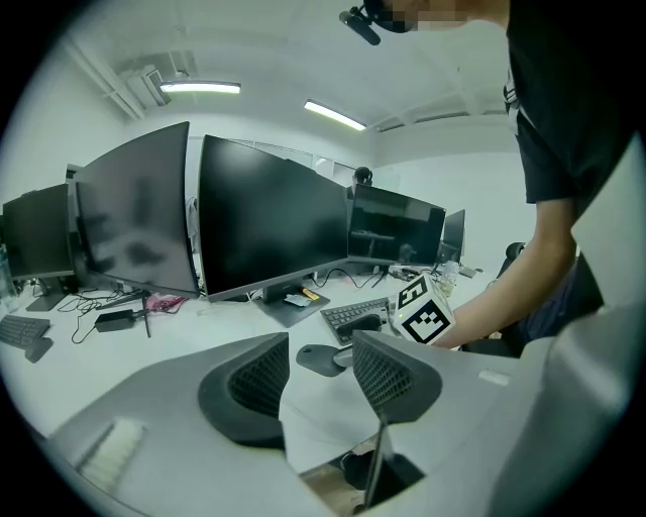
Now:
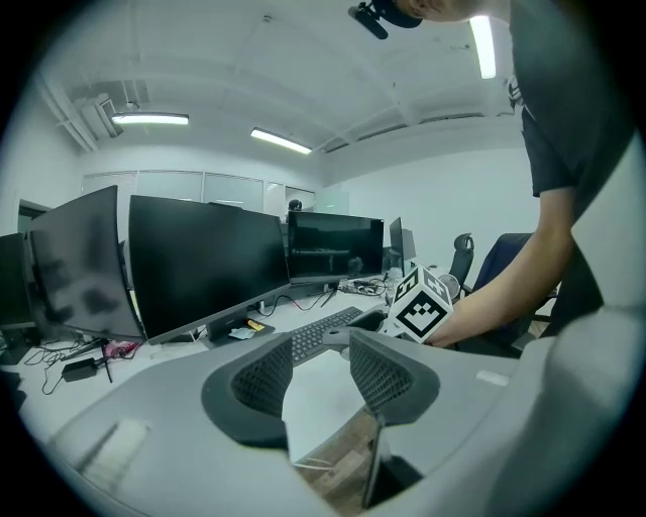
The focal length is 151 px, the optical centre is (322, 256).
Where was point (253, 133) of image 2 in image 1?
[307, 105]
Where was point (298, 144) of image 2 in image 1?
[352, 120]
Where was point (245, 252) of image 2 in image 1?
[316, 218]
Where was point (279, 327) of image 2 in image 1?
[333, 300]
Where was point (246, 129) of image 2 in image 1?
[300, 101]
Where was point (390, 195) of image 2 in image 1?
[444, 185]
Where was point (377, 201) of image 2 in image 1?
[429, 190]
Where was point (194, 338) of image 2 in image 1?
[249, 299]
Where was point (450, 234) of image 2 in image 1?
[501, 240]
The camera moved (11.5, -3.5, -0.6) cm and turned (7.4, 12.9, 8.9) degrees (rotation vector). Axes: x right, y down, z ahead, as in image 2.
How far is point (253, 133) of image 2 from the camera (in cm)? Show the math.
In image 1: (307, 105)
Lens distortion: too large to triangulate
Depth ≈ 194.6 cm
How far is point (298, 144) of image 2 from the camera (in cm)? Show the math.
In image 1: (352, 120)
Lens distortion: too large to triangulate
Depth ≈ 238.5 cm
